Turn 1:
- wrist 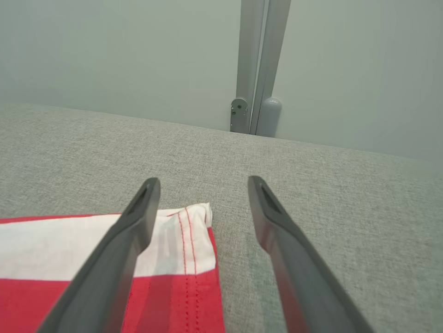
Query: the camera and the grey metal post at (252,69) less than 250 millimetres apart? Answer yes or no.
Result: no
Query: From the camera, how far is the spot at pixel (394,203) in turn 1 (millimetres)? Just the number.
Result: 175
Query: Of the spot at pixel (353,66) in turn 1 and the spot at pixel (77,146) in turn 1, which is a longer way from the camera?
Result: spot at pixel (353,66) in turn 1
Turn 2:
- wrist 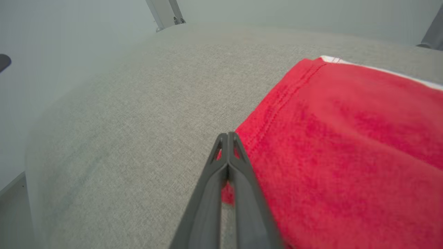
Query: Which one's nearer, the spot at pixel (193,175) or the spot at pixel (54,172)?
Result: spot at pixel (193,175)
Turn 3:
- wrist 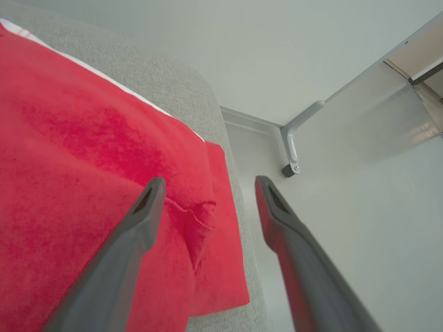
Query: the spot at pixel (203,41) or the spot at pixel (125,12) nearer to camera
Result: spot at pixel (125,12)
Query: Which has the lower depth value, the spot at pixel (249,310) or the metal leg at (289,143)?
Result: spot at pixel (249,310)
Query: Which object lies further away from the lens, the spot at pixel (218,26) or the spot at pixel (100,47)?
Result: spot at pixel (218,26)
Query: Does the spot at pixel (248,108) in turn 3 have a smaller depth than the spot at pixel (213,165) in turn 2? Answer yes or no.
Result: no
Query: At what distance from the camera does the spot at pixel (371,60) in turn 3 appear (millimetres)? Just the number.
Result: 742
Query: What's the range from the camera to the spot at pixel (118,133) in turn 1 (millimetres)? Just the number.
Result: 226
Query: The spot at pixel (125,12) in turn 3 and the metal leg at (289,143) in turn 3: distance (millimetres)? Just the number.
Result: 713
